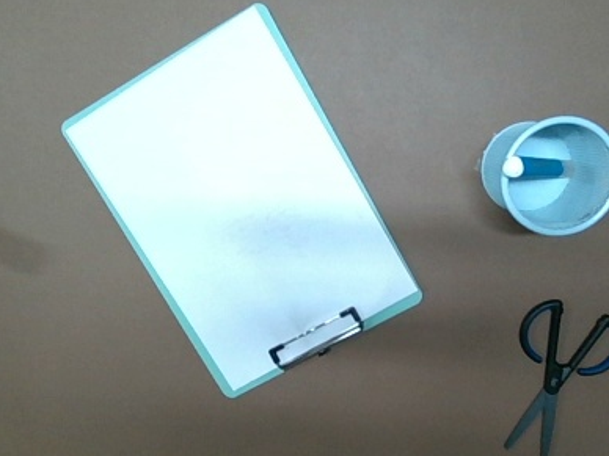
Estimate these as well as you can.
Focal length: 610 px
the blue marker distance to camera = 18.8 inches
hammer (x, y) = not in the image
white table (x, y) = not in frame
